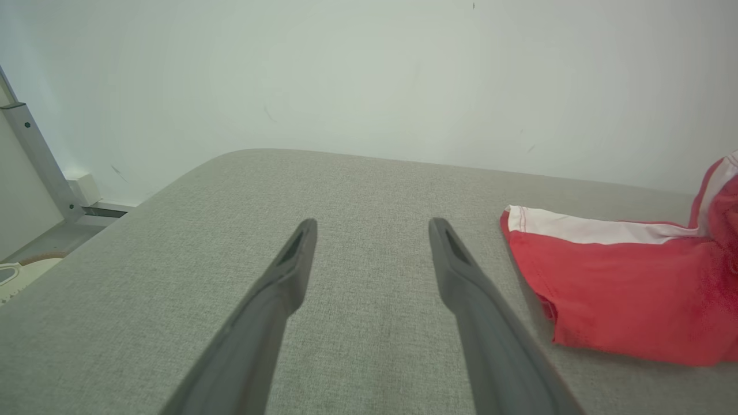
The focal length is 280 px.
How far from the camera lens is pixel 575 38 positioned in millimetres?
497

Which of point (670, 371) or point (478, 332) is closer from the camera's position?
point (478, 332)

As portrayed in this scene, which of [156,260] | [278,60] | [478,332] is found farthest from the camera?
[278,60]

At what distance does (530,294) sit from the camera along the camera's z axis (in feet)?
0.757

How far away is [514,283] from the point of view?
9.42 inches

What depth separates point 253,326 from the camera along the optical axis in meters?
0.065

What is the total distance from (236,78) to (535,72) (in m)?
0.621

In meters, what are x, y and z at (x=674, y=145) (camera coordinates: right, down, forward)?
(0.664, -0.160, 0.565)

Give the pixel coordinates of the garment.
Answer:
(628,288)

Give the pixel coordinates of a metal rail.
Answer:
(35, 150)

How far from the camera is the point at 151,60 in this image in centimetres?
59.4

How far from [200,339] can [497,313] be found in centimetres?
20.5

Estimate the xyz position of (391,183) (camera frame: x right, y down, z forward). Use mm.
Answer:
(30, -49, 382)

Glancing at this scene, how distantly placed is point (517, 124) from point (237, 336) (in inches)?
26.26

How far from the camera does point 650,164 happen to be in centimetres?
59.2

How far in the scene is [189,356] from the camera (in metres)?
0.184

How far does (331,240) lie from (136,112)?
0.715m

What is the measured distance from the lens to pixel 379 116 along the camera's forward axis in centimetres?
60.6

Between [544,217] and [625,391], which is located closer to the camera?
[625,391]
